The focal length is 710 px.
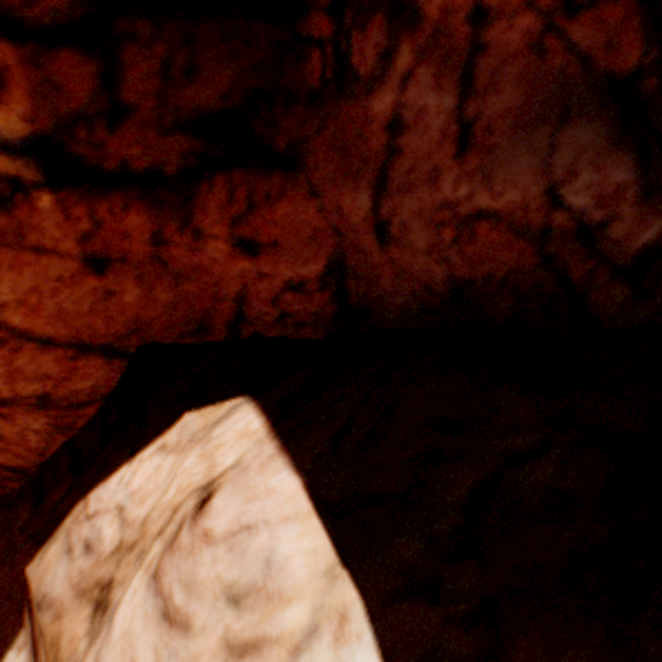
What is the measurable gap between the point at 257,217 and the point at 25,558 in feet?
12.3

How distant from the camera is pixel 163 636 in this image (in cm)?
455

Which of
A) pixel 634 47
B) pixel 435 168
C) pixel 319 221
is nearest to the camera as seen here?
pixel 634 47

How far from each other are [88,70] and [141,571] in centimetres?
344

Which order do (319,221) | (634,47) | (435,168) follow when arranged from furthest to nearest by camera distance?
(319,221) → (435,168) → (634,47)

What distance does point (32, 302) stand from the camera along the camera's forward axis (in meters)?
6.07

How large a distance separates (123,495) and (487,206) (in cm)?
370

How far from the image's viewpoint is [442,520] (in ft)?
12.9

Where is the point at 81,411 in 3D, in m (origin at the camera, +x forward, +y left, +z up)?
(6.94, 2.15, -0.76)

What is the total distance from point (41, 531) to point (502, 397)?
453 cm

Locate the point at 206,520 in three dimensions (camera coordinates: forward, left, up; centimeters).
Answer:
(472, 76, -123)

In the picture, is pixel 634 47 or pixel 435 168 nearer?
pixel 634 47

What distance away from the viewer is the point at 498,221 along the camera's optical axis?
15.7 ft

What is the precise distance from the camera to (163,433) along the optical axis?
619 cm

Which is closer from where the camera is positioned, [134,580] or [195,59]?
[134,580]

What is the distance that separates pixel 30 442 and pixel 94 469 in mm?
843

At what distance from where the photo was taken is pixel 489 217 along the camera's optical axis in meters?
4.80

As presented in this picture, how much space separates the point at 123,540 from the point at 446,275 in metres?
3.15

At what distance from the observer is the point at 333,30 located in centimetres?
516

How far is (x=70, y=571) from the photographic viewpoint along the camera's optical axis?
238 inches

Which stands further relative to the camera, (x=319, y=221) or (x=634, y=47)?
(x=319, y=221)

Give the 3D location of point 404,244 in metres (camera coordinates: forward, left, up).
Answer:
(5.18, -0.56, 0.60)

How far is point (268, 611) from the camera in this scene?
13.4 ft
